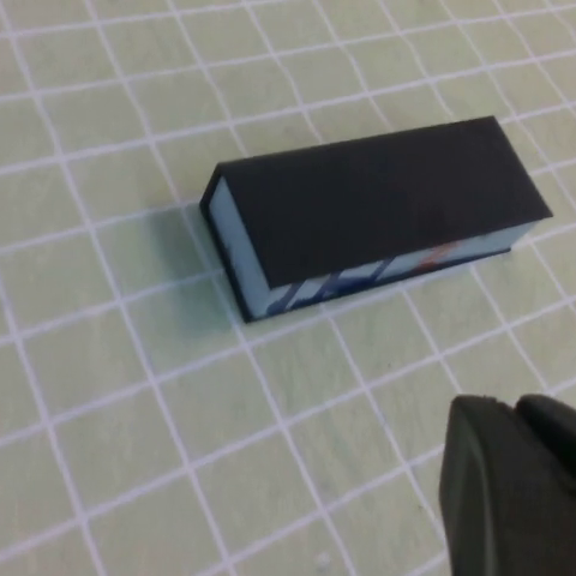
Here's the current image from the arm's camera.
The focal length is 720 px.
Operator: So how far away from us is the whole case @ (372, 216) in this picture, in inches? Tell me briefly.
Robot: In this image, the depth of the whole case @ (372, 216) is roughly 13.5 in.
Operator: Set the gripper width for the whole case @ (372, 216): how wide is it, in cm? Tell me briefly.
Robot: The estimated width of the whole case @ (372, 216) is 7.4 cm.
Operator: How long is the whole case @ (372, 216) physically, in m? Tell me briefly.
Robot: Tip to tip, the whole case @ (372, 216) measures about 0.168 m.
